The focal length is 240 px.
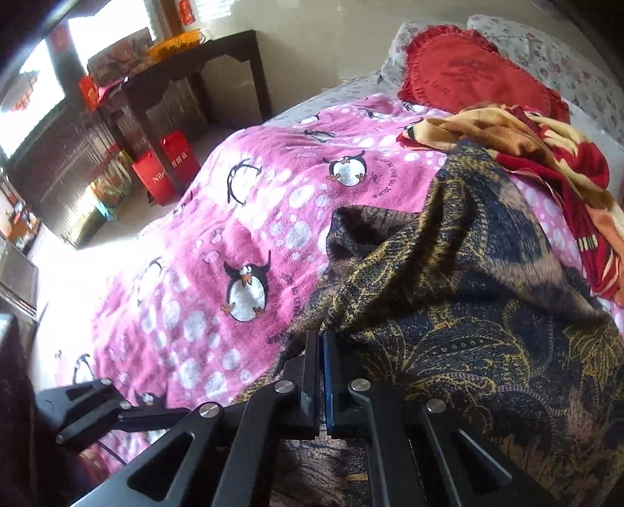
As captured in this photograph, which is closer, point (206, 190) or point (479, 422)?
point (479, 422)

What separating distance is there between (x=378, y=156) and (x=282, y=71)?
1.395 metres

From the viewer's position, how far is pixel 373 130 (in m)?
0.289

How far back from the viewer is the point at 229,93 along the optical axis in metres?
1.315

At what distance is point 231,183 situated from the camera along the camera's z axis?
0.235m

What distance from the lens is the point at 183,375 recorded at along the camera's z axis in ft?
0.490

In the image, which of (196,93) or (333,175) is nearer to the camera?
(333,175)

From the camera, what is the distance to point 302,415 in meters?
0.067

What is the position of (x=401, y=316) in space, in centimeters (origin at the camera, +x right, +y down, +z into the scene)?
(4.4, 2.0, 11.4)

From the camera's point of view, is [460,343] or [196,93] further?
[196,93]

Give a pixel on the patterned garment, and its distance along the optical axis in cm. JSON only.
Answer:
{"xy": [468, 332], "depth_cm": 10.5}

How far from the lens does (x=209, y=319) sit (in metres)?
0.162

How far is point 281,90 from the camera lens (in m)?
1.152

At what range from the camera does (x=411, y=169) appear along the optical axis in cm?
17.5

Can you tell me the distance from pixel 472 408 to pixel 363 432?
0.075 m

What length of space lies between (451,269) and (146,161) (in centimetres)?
140.9

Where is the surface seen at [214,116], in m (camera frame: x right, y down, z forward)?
(-0.863, -1.385, 1.612)

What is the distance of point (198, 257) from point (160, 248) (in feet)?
0.251
